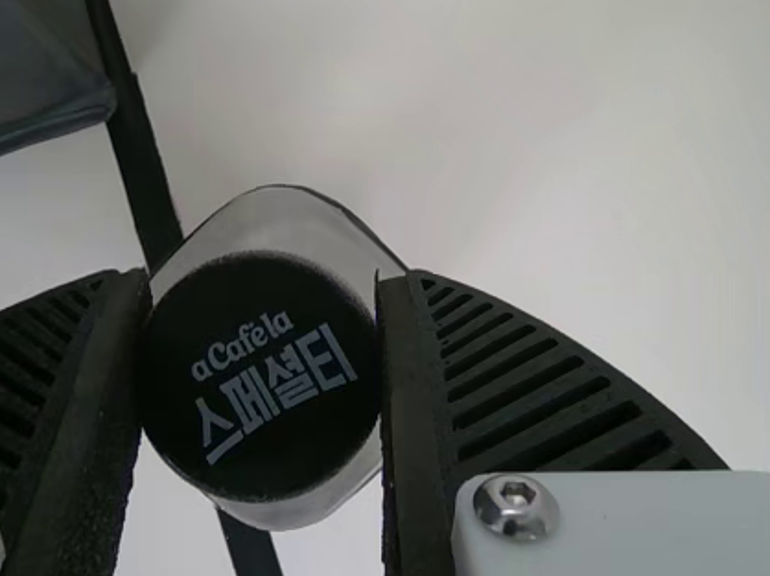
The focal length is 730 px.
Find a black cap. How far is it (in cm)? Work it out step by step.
Location: (260, 363)
Opposite edges: (257, 253), (257, 499)
Span in pixels = 499 - 253 = 246 px
Real span ≈ 3.6 cm
Distance = focal length × real span / span in pixels = 730 × 3.6 / 246 = 10.7 cm
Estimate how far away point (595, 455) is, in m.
0.076
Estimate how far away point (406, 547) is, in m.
0.066
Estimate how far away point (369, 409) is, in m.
0.105
